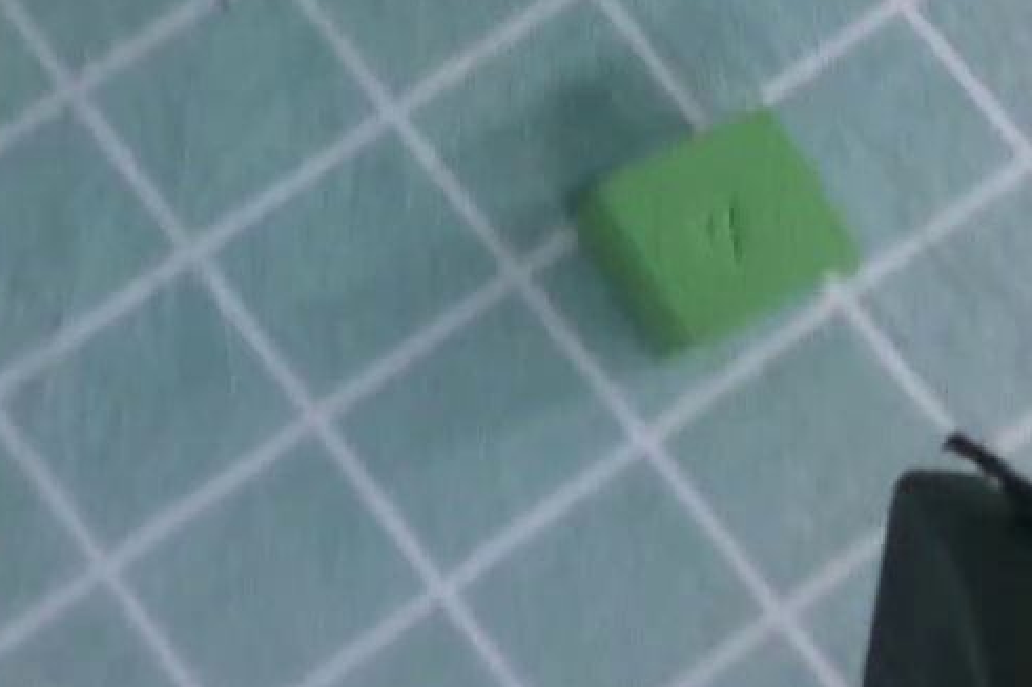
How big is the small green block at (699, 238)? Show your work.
Physical size ≈ 4.2 cm
Edge pixels: (613, 284), (816, 177)
Size in the image = √((816 − 613)² + (284 − 177)²) = 229 px
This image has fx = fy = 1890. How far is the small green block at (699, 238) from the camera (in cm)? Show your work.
Distance from the camera = focal length × physical size / size in the image = 1890 × 4.2 / 229 = 34.7 cm
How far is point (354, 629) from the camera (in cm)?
35.6
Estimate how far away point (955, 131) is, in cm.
38.1
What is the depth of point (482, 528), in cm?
36.1
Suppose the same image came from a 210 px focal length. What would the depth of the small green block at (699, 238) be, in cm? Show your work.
Distance from the camera = focal length × physical size / size in the image = 210 × 4.2 / 229 = 3.9 cm
